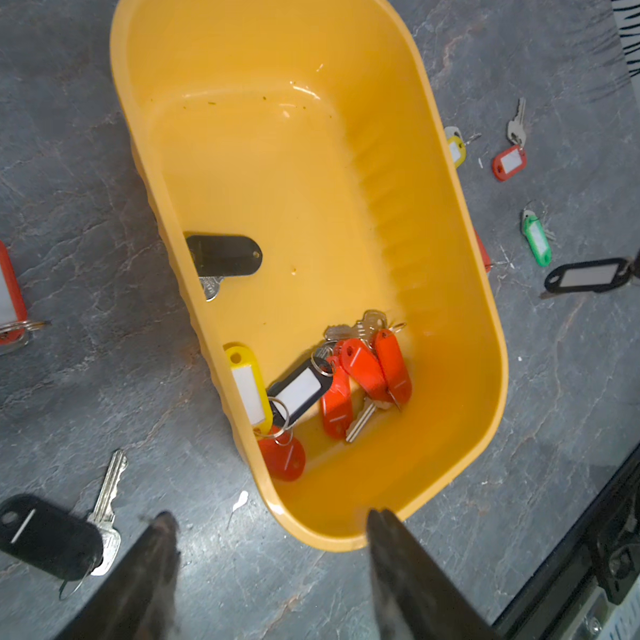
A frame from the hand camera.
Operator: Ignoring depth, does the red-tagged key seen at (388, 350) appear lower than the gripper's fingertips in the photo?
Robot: No
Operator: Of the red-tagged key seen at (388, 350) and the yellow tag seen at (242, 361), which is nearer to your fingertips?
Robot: The yellow tag
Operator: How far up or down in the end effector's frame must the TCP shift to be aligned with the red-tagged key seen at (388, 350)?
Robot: 3.8 cm down
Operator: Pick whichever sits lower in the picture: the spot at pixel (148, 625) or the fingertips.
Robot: The spot at pixel (148, 625)
